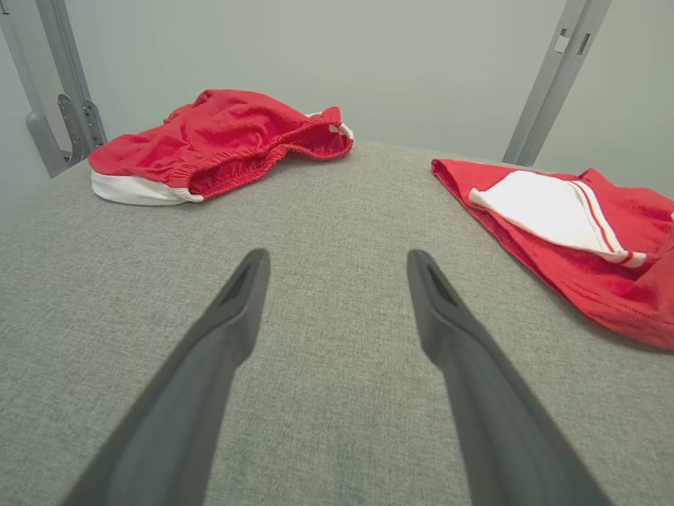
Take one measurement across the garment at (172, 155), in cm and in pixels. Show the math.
Actual size ≈ 20.5 cm
Edge pixels: (91, 182), (302, 114)
Size in the image = sqrt((302 - 91)^2 + (182 - 114)^2) = 222 px
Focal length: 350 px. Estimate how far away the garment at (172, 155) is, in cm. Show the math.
Distance = focal length * actual size / size in the image = 350 * 20.5 / 222 = 32.3 cm
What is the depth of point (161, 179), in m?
0.259
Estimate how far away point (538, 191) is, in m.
0.313
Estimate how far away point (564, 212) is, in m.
0.292
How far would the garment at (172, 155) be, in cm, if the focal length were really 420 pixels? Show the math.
Distance = focal length * actual size / size in the image = 420 * 20.5 / 222 = 38.8 cm
